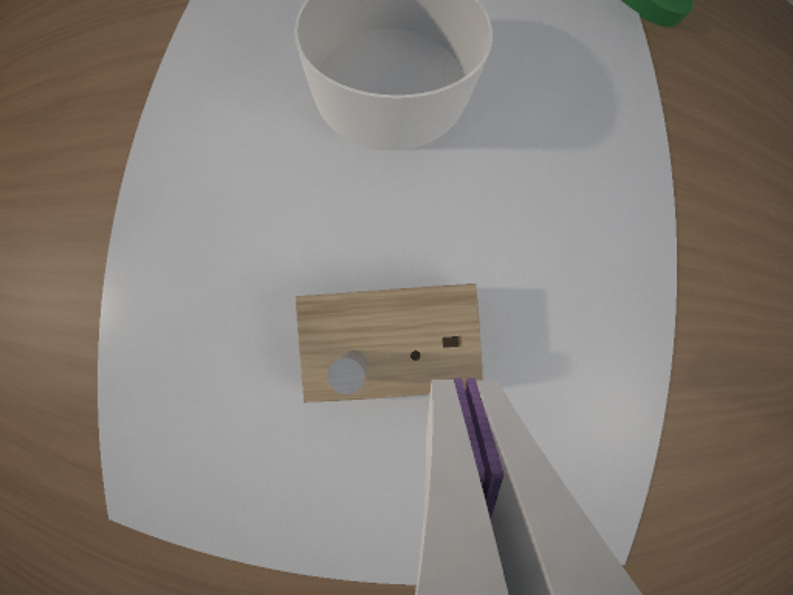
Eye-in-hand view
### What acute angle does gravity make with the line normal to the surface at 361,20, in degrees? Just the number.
88

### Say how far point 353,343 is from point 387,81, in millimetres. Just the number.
131

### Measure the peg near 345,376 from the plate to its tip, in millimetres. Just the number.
31

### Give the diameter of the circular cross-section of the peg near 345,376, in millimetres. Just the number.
11

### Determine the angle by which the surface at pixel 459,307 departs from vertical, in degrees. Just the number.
90

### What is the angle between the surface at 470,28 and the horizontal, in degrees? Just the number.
89

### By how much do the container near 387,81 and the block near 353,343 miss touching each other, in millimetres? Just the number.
67

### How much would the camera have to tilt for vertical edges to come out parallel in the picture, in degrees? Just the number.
86

